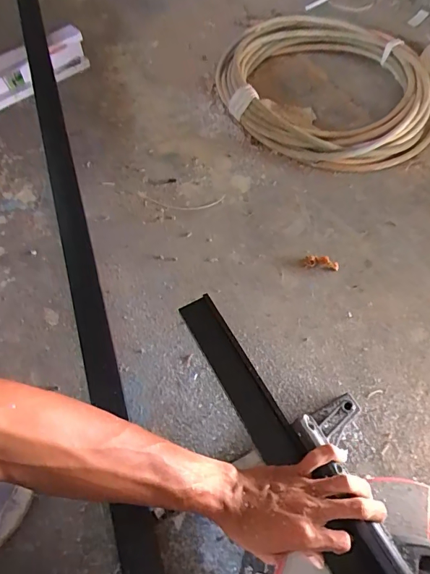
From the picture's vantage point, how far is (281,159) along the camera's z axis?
801mm

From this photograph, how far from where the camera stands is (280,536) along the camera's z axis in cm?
37.8

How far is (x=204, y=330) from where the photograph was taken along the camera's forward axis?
53.1 centimetres

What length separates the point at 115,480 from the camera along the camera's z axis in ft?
1.117

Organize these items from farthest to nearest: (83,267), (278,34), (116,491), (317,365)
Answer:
(278,34)
(83,267)
(317,365)
(116,491)

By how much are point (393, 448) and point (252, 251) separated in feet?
1.203

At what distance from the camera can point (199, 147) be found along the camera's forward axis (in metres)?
0.833

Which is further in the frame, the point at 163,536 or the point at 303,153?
the point at 303,153

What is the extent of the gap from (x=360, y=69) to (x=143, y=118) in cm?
48.9

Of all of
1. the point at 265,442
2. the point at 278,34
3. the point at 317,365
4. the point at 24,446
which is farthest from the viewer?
the point at 278,34

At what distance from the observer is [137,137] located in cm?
86.2

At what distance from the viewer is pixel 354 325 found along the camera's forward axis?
25.10 inches

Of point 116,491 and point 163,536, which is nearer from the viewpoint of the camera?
point 116,491

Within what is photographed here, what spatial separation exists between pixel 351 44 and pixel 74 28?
60.2cm

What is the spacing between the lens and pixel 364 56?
90.3 cm

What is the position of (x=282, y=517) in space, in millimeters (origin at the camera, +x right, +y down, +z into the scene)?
(64, 217, 381)

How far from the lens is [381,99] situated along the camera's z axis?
93.3cm

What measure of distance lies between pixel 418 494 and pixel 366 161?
56.3 centimetres

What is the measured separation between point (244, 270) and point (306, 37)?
599 mm

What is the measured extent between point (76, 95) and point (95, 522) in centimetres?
88.0

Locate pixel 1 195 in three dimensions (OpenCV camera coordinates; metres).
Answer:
(-0.400, -0.172, 0.774)

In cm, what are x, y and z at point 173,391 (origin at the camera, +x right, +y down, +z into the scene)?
(-6.0, 15.1, 58.9)

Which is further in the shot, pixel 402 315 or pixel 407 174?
pixel 407 174
